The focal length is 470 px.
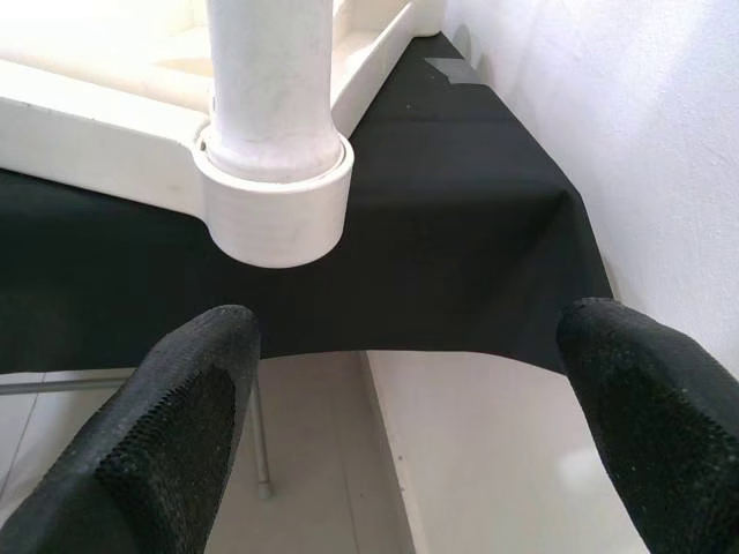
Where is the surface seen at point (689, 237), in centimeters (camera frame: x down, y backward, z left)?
(-1.9, -25.1, -16.9)

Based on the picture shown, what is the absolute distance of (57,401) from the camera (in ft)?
3.067

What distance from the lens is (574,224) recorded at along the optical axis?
0.278m

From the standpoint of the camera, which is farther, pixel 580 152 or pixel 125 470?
pixel 580 152

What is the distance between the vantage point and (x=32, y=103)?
20.2 cm

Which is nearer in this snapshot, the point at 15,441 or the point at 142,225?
the point at 142,225

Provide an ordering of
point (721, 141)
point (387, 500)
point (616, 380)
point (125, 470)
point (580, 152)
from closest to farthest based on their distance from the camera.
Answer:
point (125, 470), point (616, 380), point (721, 141), point (580, 152), point (387, 500)

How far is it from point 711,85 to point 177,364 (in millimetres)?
279

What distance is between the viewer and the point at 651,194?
0.274m

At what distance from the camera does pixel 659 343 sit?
0.073 metres

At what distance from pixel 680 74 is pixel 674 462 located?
25.8 centimetres

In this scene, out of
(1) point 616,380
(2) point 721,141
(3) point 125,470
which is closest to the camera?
(3) point 125,470

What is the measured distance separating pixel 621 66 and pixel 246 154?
246 mm

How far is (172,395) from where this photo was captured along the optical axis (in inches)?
2.56

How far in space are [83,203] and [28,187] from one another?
28mm

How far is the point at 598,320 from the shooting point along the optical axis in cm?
8.5

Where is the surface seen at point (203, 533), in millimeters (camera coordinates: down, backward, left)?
(40, -71, 26)

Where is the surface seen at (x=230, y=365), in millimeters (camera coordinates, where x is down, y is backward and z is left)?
(16, -80, 25)

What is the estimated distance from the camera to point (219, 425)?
7.5cm

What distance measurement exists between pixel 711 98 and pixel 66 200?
327 mm

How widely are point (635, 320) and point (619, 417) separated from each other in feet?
0.055

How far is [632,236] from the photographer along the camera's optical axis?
28.8 cm

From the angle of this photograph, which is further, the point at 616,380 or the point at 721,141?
the point at 721,141
